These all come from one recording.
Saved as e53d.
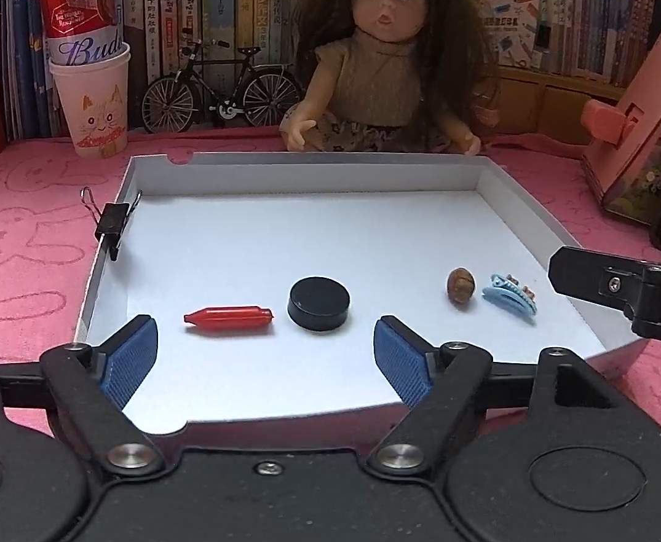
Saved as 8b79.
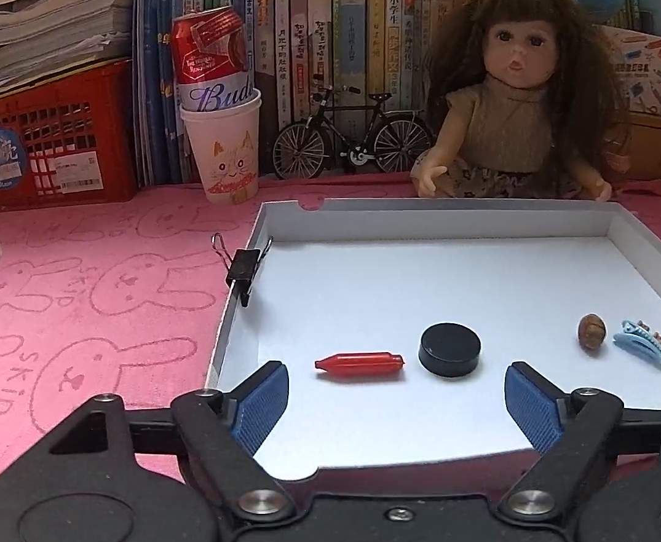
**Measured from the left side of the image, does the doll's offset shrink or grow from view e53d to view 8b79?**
grow

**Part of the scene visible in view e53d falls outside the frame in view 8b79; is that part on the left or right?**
right

